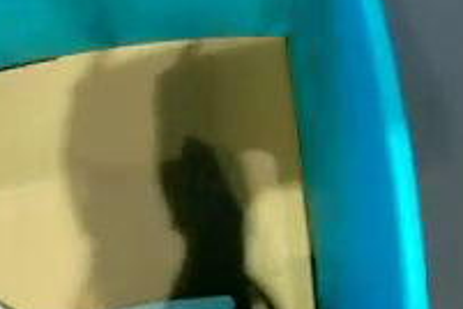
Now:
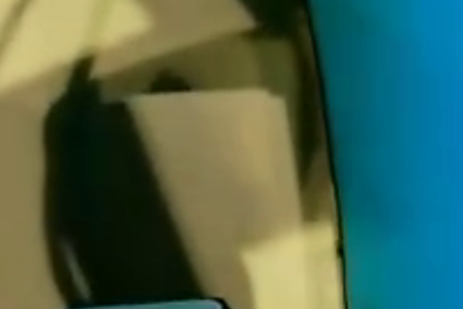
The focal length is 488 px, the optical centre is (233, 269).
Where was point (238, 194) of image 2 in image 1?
[241, 224]
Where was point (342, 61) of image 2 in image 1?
[308, 135]
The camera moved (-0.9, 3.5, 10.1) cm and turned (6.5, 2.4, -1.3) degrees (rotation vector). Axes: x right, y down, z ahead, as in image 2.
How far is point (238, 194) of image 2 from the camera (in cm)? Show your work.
Match in image 1: (241, 224)
Lens distortion: small
Without the rotation = (241, 224) rotated by (-6.5, -2.4, 1.3) degrees = (221, 279)
Parallax in y = 279 - 194 = 85 px
Pixels from centre = 279 - 269 = 10 px
Depth = (focal length * move down - pixels from centre * move ahead) / parallax = (488 * 3.5 - 10 * 10.1) / 85 = (1708 - 101) / 85 = 1607 / 85 = 18.9 cm
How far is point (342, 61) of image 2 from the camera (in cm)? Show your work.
Match in image 1: (308, 135)
Lens distortion: too large to triangulate
Depth by eye ~ 17.0 cm
